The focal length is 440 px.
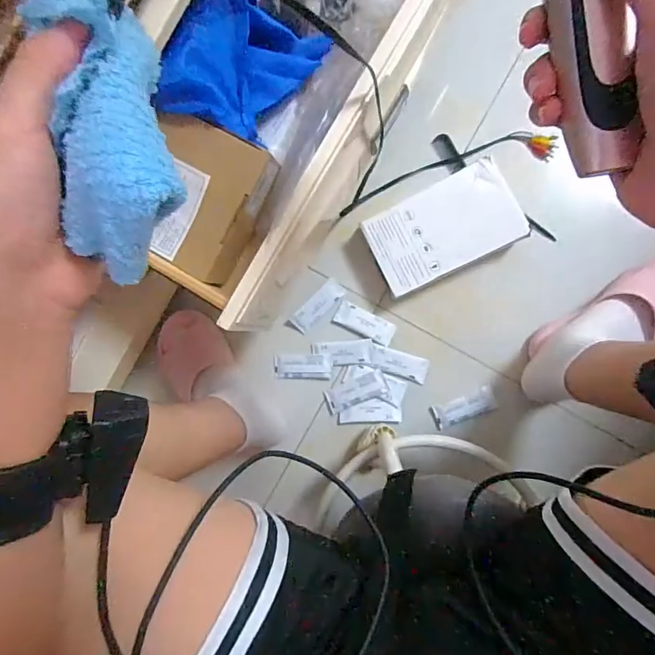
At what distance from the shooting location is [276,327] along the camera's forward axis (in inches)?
26.38

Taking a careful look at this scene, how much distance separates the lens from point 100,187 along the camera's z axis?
15.2 centimetres

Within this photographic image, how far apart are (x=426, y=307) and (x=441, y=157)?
238 mm

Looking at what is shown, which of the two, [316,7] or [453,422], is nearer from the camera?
[316,7]

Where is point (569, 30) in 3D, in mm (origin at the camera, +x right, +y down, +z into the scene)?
(103, -127, 181)

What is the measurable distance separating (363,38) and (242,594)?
49.1 centimetres

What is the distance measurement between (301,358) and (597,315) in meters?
0.41

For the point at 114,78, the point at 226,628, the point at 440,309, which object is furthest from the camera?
the point at 440,309

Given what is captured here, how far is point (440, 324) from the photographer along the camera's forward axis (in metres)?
0.66

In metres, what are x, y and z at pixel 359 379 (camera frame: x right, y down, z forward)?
(0.047, 0.075, 0.659)

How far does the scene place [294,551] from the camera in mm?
404

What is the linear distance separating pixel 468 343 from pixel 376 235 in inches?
8.39

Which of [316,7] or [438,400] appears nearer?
[316,7]

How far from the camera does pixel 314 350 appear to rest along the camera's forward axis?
2.201 ft

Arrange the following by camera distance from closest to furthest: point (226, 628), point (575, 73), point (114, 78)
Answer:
point (114, 78) < point (575, 73) < point (226, 628)

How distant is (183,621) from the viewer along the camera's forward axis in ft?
1.40

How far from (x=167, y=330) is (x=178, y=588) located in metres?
0.35

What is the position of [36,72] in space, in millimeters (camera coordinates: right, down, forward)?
(-108, -94, 153)

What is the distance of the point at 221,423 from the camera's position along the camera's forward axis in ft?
1.68

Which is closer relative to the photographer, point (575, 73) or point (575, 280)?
point (575, 73)

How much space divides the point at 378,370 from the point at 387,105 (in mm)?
365

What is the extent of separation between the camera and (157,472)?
0.42 m

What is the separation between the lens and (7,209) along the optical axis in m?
0.16
